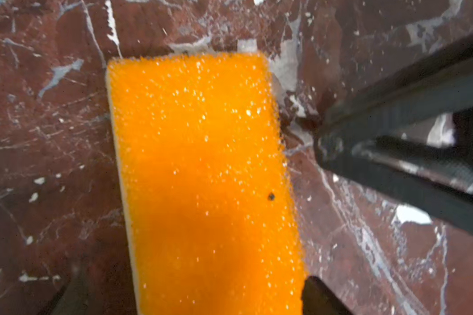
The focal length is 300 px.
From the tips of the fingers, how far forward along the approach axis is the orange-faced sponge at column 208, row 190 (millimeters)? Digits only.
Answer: 31
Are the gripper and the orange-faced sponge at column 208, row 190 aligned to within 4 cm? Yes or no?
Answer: Yes.
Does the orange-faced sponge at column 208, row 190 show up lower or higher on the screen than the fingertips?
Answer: Higher.
